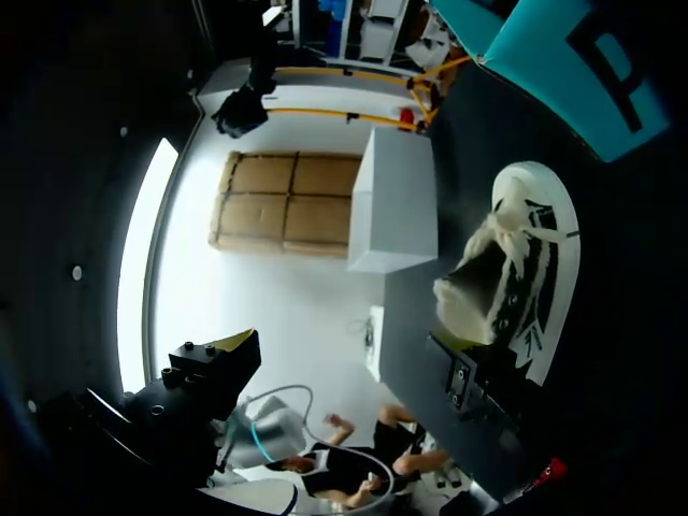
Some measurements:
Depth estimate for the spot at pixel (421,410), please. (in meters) 0.371 m
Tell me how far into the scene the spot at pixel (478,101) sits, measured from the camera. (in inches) 10.3 in
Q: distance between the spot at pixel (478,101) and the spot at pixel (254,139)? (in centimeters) 205.5 cm
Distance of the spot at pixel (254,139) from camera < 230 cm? yes
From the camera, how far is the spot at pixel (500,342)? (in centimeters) 12.5 cm
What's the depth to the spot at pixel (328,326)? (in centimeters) 156.3 cm
